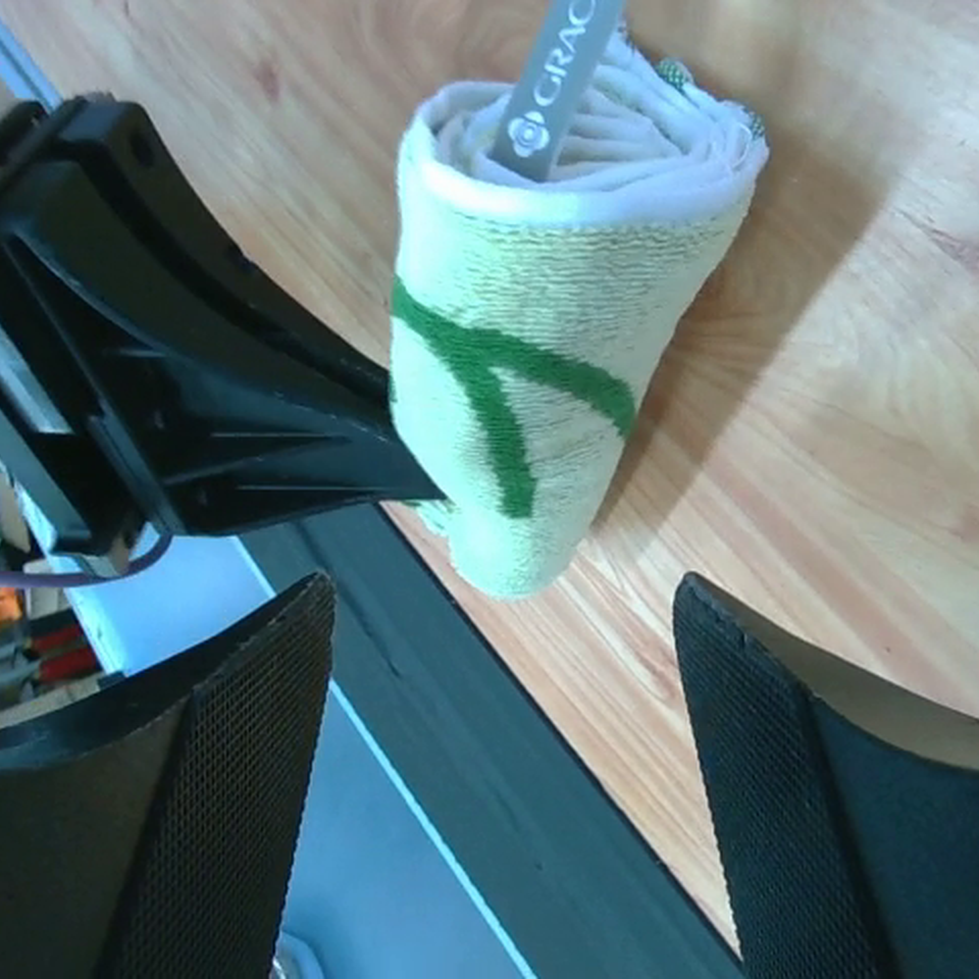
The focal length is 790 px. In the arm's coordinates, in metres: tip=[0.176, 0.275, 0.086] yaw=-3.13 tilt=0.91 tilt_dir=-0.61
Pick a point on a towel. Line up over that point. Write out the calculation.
Towel: pixel (541, 294)
Going straight down, the gripper lands at: (728, 488)
Offset right in the image ≈ -0.003 m
Offset up in the image ≈ 0.053 m
Image right, in the arm's axes = (cos(yaw), sin(yaw)) = (cos(-3.13), sin(-3.13)) = (-1.000, -0.012)
Image up, in the arm's axes = (-sin(yaw), cos(yaw)) = (0.012, -1.000)
Move = offset right · image right + offset up · image up = -0.003 · (-1.000, -0.012) + 0.053 · (0.012, -1.000) = (0.004, -0.053) m
New position = tip + move = (0.176, 0.275) + (0.004, -0.053) = (0.180, 0.222) m
Length of the move = √(0.004² + (-0.053)²) = 0.053 m
Lined up to begin with (within 0.02 m)? 0.053 ≥ 0.02, so no
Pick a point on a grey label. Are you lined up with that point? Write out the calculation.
Grey label: pixel (576, 29)
Going straight down, the gripper lands at: (728, 488)
Offset right in the image ≈ -0.003 m
Offset up in the image ≈ 0.095 m
Image right, in the arm's axes = (cos(yaw), sin(yaw)) = (cos(-3.13), sin(-3.13)) = (-1.000, -0.012)
Image up, in the arm's axes = (-sin(yaw), cos(yaw)) = (0.012, -1.000)
Move = offset right · image right + offset up · image up = -0.003 · (-1.000, -0.012) + 0.095 · (0.012, -1.000) = (0.004, -0.095) m
New position = tip + move = (0.176, 0.275) + (0.004, -0.095) = (0.180, 0.180) m
Length of the move = √(0.004² + (-0.095)²) = 0.095 m
Lined up (within 0.02 m)? 0.095 ≥ 0.02, so no
